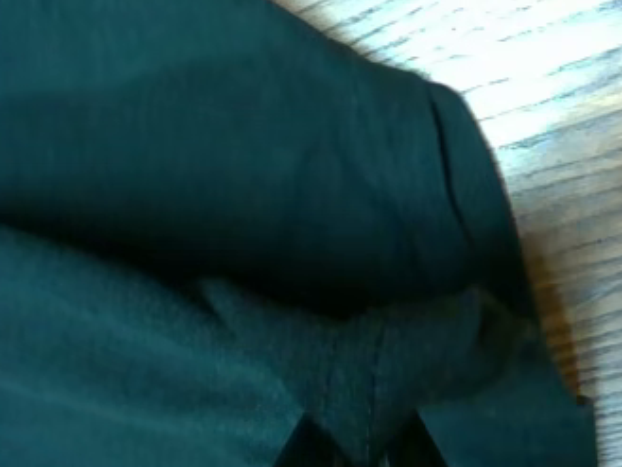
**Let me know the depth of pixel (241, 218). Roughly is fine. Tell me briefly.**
20 cm.

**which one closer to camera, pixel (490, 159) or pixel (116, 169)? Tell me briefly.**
Closer: pixel (490, 159)

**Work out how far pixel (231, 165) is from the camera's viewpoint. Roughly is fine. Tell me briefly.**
Roughly 20 cm from the viewpoint.

